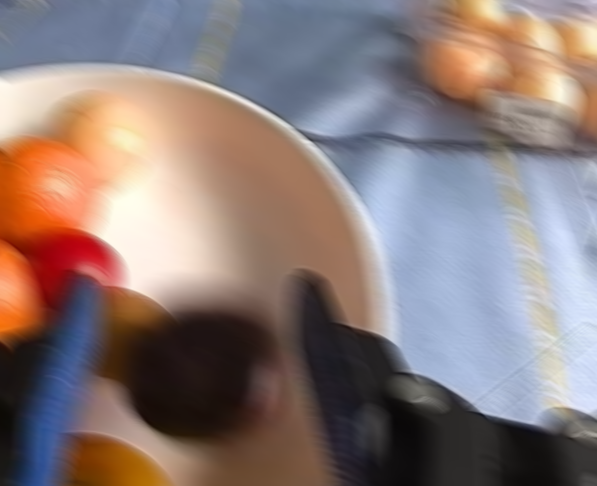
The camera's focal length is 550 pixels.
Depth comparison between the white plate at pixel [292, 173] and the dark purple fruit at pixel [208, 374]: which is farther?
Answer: white plate
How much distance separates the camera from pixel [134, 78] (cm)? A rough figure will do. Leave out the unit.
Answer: 23
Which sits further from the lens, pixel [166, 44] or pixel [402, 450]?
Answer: pixel [166, 44]
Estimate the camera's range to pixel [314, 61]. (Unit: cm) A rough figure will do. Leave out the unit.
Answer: 30
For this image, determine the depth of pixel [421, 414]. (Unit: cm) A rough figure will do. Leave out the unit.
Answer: 8
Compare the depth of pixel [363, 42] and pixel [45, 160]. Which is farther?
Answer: pixel [363, 42]
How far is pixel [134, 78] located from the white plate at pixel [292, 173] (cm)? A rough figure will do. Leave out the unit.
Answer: 9
